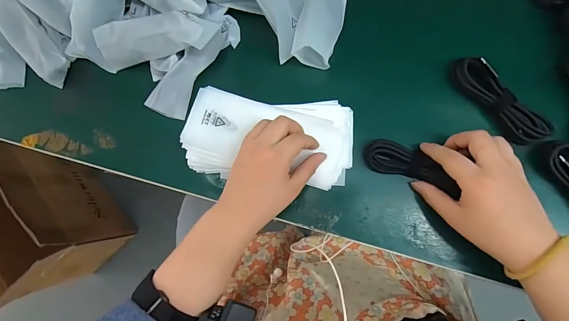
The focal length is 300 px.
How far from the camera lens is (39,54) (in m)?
0.37

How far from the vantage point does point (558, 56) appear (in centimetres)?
31.8

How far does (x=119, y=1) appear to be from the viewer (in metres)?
0.36

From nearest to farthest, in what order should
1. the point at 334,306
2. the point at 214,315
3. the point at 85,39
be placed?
the point at 214,315 → the point at 334,306 → the point at 85,39

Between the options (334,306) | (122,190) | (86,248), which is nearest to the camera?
(334,306)

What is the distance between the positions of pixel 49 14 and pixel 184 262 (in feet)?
1.18

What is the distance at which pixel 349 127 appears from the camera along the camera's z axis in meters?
0.33

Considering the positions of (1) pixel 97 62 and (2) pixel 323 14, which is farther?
(1) pixel 97 62

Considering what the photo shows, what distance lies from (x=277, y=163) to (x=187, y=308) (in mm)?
144

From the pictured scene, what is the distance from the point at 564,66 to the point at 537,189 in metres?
0.13

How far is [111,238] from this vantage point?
1001 mm

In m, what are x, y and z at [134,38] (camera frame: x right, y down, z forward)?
(-0.169, -0.137, 0.335)

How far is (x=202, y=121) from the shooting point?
33.7cm

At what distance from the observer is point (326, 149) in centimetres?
33.6

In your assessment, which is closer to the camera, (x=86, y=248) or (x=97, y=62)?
(x=97, y=62)

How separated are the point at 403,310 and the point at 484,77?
0.26 m

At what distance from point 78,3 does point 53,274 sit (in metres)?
0.85

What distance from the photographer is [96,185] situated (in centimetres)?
105.2

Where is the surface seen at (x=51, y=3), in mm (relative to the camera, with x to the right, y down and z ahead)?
(-288, -194, 368)

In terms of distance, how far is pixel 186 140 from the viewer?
333 mm

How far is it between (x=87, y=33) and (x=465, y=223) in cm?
47.1

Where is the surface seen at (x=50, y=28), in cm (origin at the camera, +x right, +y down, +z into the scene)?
(-30.1, -16.9, 38.3)

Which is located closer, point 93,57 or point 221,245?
point 221,245
